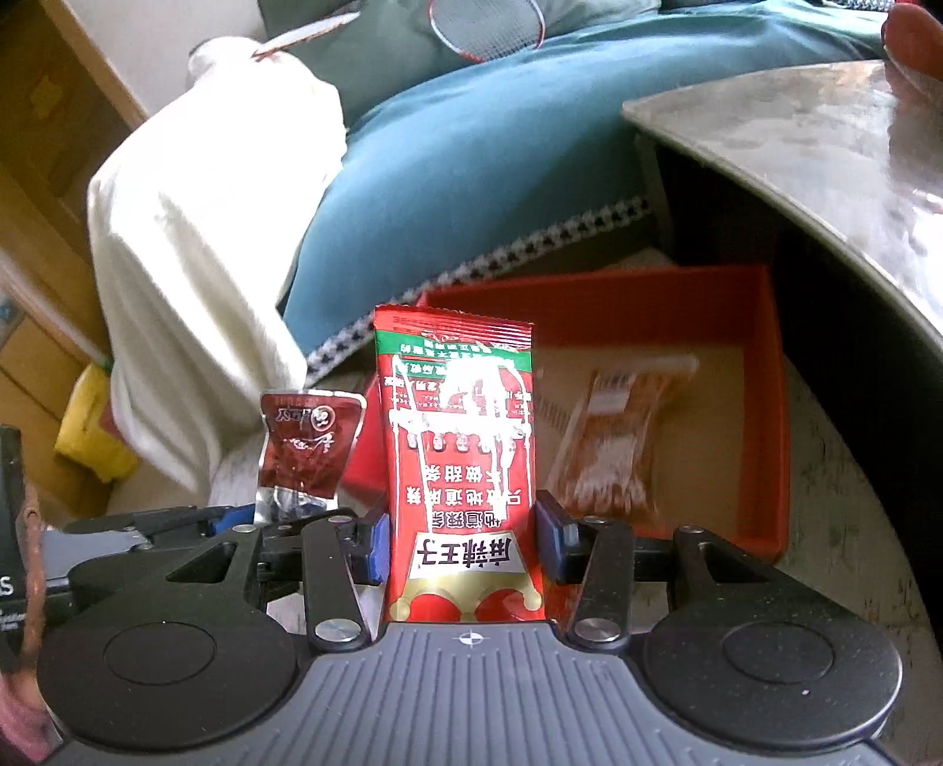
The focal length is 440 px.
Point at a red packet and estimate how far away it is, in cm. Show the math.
Pixel: (460, 460)
Opposite edges: (388, 467), (533, 461)
Apparent size = √((533 − 388)² + (467 − 461)²) = 145 px
Physical size ≈ 4.1 cm
Depth = focal length × physical size ÷ apparent size = 440 × 4.1 ÷ 145 = 12.4 cm
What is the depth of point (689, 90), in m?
0.267
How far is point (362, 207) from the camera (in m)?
0.346
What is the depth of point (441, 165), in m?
0.328
